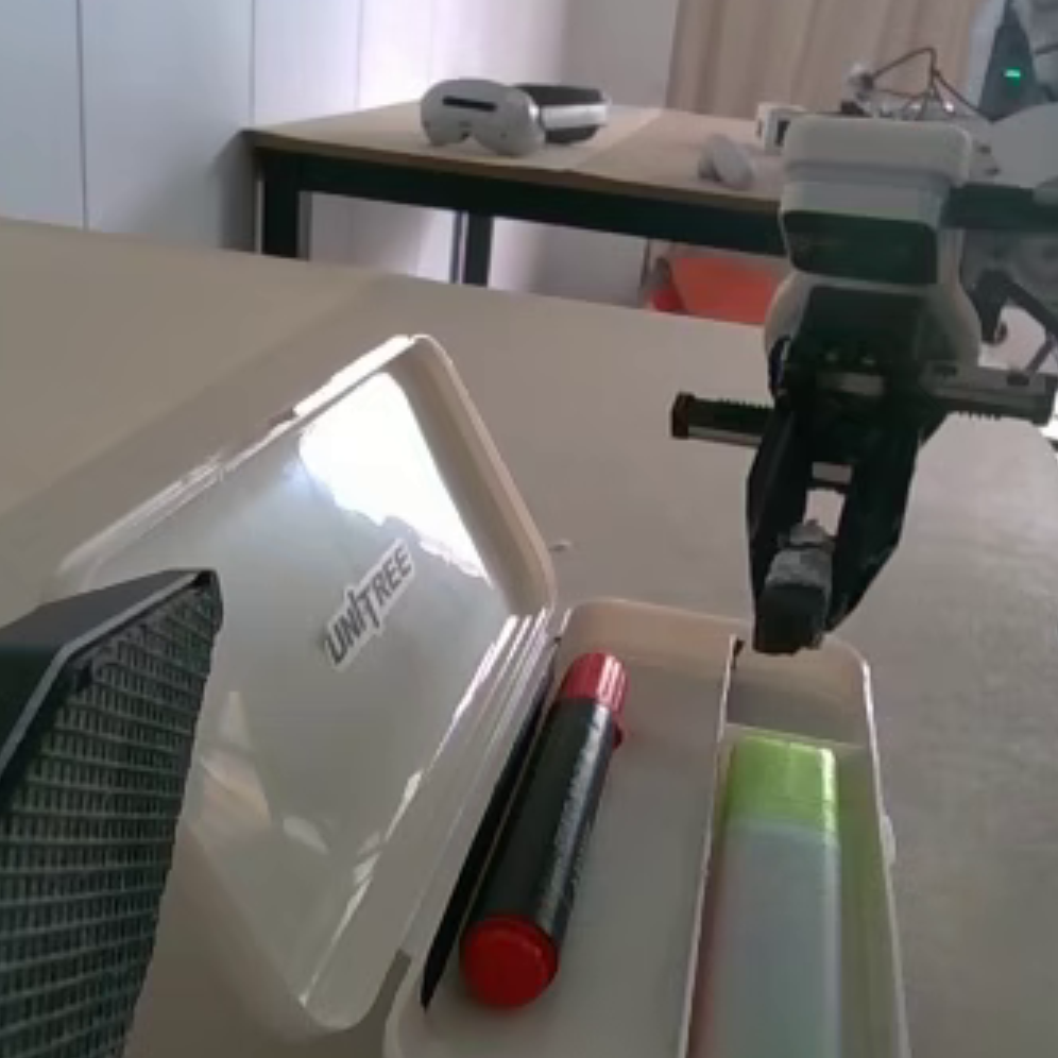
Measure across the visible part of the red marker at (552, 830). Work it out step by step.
Real size ≈ 1.7 cm
Edge pixels: (509, 819), (585, 840)
Size in the image = √((585 − 509)² + (840 − 819)²) = 79 px
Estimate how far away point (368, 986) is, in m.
0.203
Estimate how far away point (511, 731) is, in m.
0.298
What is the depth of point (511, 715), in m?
0.301
